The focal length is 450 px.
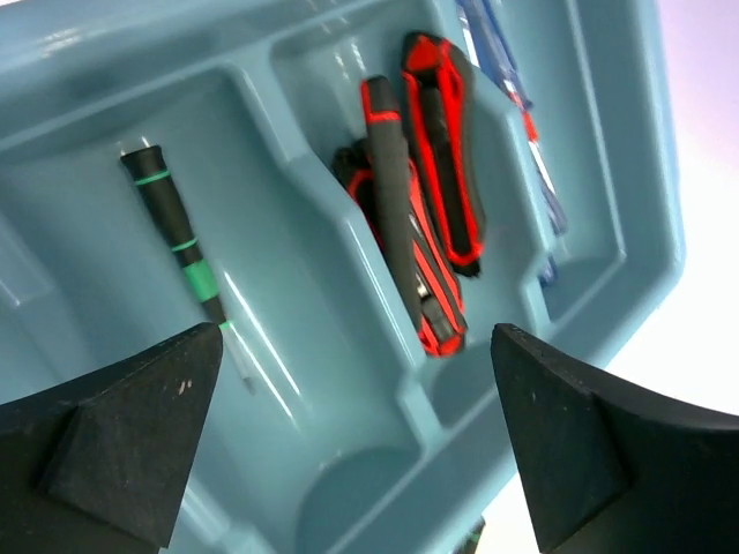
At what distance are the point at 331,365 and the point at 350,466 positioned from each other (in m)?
0.072

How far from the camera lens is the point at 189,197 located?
0.743ft

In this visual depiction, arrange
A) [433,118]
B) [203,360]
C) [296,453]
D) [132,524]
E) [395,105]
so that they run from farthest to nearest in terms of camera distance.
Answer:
1. [296,453]
2. [433,118]
3. [395,105]
4. [203,360]
5. [132,524]

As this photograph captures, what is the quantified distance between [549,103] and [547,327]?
0.551 feet

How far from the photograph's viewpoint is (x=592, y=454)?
0.271 ft

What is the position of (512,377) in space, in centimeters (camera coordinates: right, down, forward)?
(4.0, 2.7, 13.0)

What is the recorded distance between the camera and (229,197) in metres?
0.232

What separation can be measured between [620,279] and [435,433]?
0.667 feet

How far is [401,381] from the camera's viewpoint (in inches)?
9.90

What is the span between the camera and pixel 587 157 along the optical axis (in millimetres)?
348

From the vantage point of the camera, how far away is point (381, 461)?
28.9cm

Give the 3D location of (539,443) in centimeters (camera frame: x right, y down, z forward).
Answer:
(4.0, 3.9, 10.8)

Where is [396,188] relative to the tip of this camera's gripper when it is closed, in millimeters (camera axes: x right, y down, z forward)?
(18, -63, 76)

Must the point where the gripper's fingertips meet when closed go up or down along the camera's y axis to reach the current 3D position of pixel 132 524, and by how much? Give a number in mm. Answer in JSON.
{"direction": "down", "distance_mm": 35}

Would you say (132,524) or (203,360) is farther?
(203,360)

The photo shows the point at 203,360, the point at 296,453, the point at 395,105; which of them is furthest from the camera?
the point at 296,453

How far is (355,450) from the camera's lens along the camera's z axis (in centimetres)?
29.8

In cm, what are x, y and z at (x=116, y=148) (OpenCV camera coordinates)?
(-11.9, -6.2, 20.7)

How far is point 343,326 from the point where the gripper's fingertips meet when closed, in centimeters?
10.4

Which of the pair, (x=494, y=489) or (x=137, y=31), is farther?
(x=494, y=489)

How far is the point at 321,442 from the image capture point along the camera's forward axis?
0.289m

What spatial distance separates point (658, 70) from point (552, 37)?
73mm

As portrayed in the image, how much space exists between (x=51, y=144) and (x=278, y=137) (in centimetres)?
8.9

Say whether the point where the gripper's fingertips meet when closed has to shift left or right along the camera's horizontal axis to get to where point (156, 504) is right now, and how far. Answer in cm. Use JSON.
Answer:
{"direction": "left", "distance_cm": 4.5}

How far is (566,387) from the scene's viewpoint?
0.306 feet

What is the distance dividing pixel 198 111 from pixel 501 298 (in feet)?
0.751

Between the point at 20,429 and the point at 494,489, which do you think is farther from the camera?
the point at 494,489
